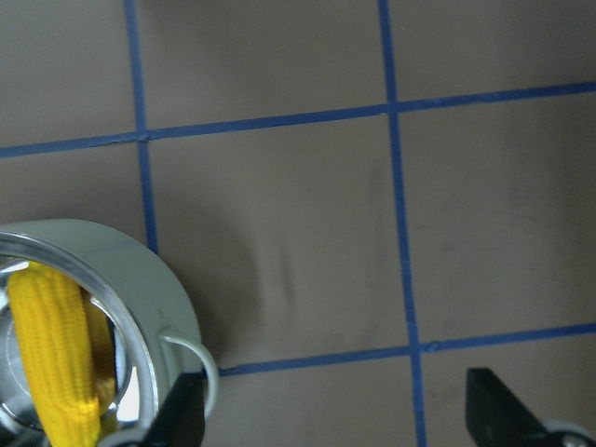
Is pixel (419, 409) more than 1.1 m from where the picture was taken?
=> no
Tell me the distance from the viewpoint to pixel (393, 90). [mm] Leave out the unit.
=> 410
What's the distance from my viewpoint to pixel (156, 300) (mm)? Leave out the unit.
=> 340
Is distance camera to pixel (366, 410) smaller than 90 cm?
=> yes
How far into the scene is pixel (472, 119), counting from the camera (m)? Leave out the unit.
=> 0.411
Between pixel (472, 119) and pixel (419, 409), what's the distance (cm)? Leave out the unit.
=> 28.6
